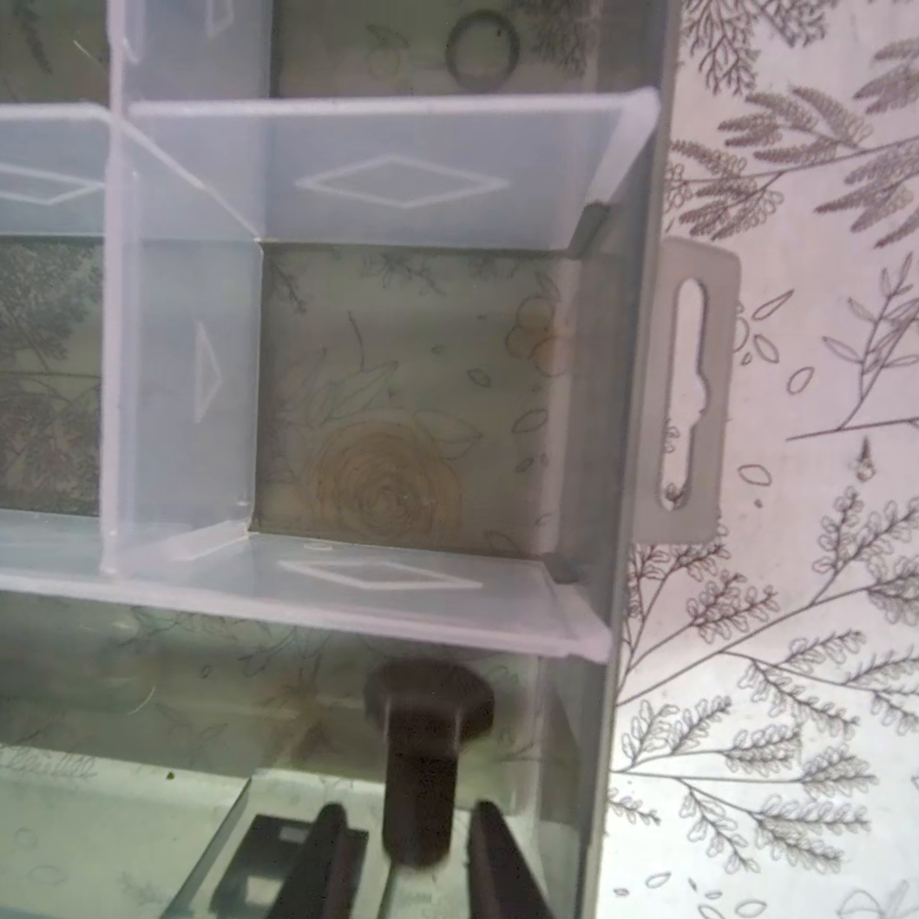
(1) Which horizontal and vertical shift centers the end effector on the dividers at (180, 361)?
Solution: Slide 3.8 centimetres left and 6.3 centimetres up.
(2) what's the forward distance to the dividers at (180, 361) from the fingertips along the tool axis
Solution: About 3.9 centimetres.
